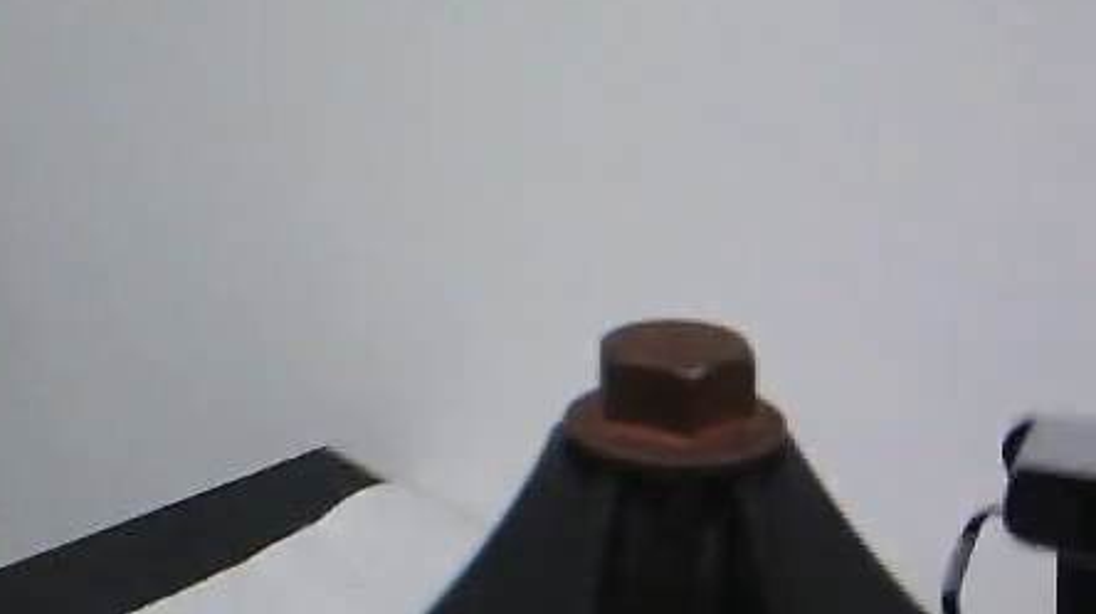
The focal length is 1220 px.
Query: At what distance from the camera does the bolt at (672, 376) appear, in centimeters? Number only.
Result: 10.3
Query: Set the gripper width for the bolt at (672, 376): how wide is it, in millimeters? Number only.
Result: 13
